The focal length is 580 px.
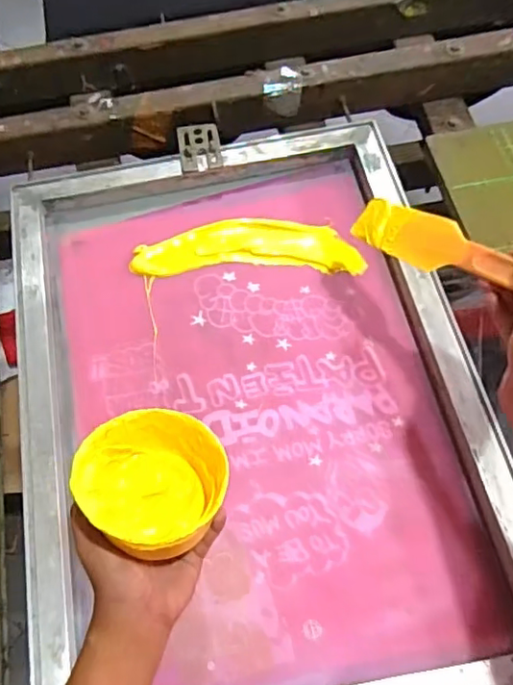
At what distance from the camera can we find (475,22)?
0.940 meters

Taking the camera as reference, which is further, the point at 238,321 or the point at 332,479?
the point at 238,321

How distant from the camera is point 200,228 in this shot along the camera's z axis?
0.737 meters

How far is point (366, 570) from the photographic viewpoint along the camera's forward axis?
21.05 inches

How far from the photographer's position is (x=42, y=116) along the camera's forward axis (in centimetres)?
80.8

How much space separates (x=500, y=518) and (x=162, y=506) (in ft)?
1.028

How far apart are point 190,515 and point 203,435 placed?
68 mm

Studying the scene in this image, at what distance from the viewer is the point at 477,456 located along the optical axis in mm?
567

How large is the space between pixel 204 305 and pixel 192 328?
0.107ft

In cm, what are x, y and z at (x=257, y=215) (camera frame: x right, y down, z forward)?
(-0.1, -15.1, 74.9)

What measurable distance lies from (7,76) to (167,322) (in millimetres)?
459

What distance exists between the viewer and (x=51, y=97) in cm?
87.8

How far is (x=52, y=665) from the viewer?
18.17 inches

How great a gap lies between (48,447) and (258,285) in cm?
30.3

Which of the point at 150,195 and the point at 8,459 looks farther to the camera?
the point at 150,195

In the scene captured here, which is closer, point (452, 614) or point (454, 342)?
point (452, 614)

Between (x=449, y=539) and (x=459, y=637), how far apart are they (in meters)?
0.088

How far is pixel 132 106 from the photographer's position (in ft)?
2.646

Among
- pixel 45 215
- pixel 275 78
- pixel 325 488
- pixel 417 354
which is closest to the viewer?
pixel 325 488

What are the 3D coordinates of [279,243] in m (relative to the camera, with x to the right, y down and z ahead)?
(0.025, -0.113, 0.728)

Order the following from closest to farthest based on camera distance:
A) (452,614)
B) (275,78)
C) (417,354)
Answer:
(452,614) → (417,354) → (275,78)

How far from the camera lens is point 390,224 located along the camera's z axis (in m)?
0.589

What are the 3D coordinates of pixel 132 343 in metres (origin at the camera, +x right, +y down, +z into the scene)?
(-0.142, 0.004, 0.661)
